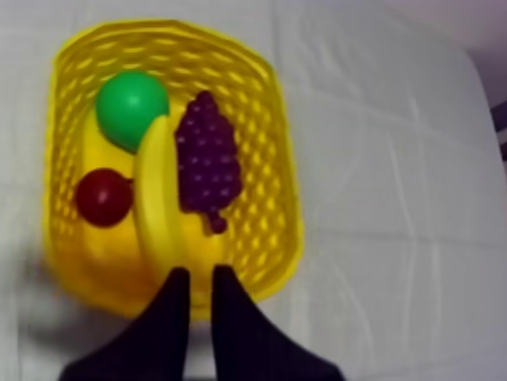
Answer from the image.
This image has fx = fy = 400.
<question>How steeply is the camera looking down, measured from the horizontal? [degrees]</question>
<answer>62°</answer>
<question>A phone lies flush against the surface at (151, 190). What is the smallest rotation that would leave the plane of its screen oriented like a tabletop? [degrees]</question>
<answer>18°</answer>
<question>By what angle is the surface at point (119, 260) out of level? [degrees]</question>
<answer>5°</answer>
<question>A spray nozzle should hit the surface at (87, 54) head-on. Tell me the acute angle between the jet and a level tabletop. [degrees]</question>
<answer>4°</answer>
